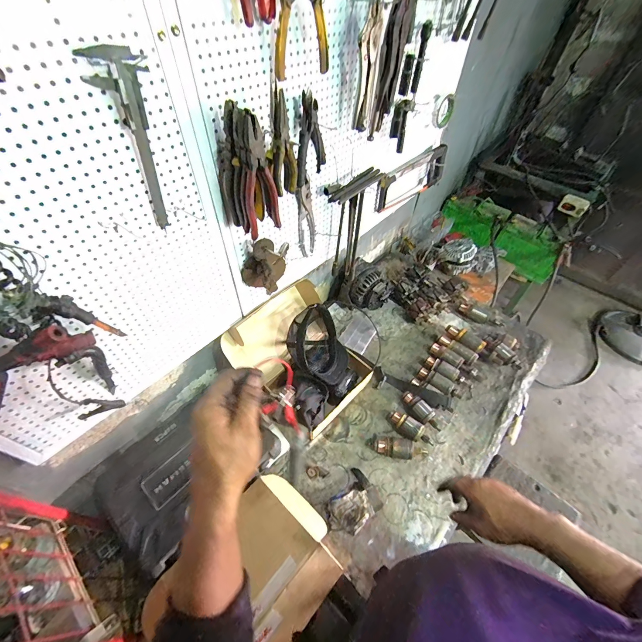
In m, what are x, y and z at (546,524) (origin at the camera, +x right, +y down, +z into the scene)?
(0.302, 0.273, 0.417)

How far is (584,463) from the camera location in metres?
1.416

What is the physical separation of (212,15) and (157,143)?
187 millimetres

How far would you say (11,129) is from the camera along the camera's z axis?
0.345 m

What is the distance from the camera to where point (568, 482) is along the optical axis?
138.7 centimetres

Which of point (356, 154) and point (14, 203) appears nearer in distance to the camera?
point (14, 203)

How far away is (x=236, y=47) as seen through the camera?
0.475 meters

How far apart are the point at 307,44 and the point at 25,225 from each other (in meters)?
0.534

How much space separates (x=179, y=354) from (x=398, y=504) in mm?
660

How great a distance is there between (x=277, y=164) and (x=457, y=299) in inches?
35.47

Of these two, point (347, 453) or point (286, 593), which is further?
point (347, 453)

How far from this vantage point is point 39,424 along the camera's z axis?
55.1 centimetres

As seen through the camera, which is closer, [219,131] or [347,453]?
[219,131]

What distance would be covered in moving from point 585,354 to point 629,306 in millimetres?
610

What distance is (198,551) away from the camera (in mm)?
274

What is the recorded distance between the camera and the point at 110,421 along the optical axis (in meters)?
0.720

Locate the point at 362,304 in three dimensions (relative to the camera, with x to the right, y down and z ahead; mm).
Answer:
(149, -59, 1127)

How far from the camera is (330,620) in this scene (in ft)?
1.945

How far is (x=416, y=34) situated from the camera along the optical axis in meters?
0.748

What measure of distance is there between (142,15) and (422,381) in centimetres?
97.3

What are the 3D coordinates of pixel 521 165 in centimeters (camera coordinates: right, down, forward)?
(98.4, -76.2, 152.8)

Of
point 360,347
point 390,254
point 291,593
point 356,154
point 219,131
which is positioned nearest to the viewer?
point 219,131

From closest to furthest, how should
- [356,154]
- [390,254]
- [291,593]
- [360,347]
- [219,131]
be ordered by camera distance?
[219,131] → [291,593] → [356,154] → [360,347] → [390,254]
